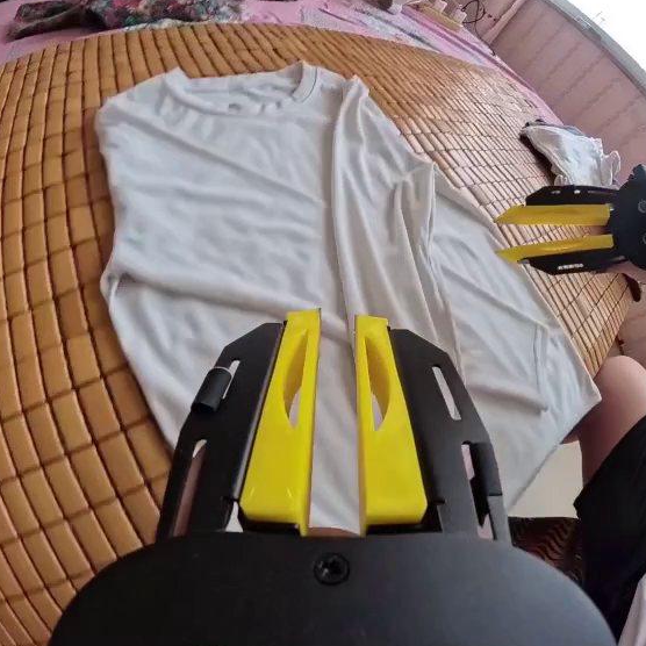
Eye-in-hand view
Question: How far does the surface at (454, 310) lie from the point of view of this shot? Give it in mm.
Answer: I'd say 322 mm.

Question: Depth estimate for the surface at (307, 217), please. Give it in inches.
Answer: Around 12.1 in.

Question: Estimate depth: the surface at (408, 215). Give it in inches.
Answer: That's 14.0 in.

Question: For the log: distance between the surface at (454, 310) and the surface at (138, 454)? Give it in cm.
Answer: 31.0 cm or so.

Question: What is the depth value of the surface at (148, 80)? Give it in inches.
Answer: Its depth is about 11.4 in.

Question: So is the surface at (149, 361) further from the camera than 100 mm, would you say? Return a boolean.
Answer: True

